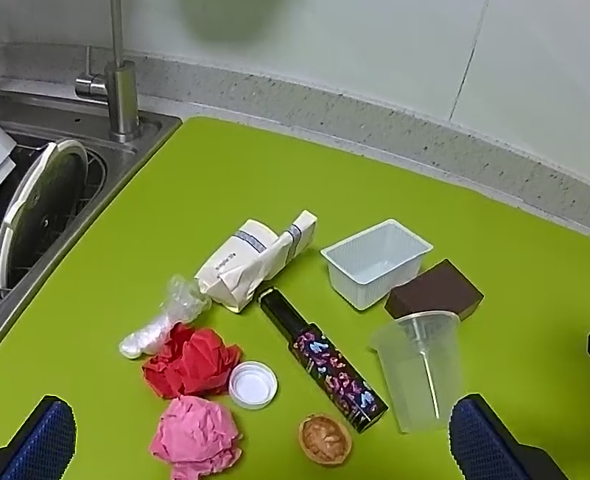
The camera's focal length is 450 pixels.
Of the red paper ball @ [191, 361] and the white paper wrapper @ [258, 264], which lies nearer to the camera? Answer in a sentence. The red paper ball is nearer the lens.
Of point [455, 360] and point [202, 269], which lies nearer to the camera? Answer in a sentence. Point [455, 360] is nearer the lens.
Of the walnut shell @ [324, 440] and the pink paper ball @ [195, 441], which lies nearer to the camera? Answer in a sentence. The pink paper ball is nearer the lens.
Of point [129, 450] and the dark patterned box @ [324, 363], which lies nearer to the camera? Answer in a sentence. Point [129, 450] is nearer the lens.
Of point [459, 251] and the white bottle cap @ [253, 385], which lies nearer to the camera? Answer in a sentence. The white bottle cap @ [253, 385] is nearer the lens.
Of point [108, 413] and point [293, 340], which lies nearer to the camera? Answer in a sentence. Point [108, 413] is nearer the lens.
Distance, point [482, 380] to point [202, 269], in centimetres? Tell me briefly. Around 24.0 cm.
